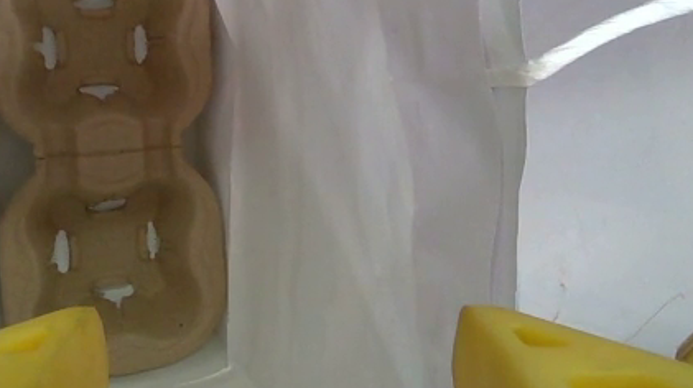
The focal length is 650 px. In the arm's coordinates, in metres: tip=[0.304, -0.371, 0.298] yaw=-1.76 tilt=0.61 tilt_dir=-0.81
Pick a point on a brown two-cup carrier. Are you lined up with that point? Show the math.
Brown two-cup carrier: at (101, 150)
Going straight down, the gripper lands at: (99, 190)
Error right in the image ≈ 0.000 m
Error up in the image ≈ 0.019 m
Image right, in the arm's axes = (cos(yaw), sin(yaw)) = (cos(-1.76), sin(-1.76)) = (-0.188, -0.982)
Image up, in the arm's axes = (-sin(yaw), cos(yaw)) = (0.982, -0.188)
Move = error right × image right + error up × image up = 0.000 × (-0.188, -0.982) + 0.019 × (0.982, -0.188) = (0.019, -0.004) m
New position = tip + move = (0.304, -0.371) + (0.019, -0.004) = (0.323, -0.375) m
Distance to move = √(0.019² + (-0.004)²) = 0.019 m
Lined up (within 0.02 m)? 0.019 < 0.02, so yes
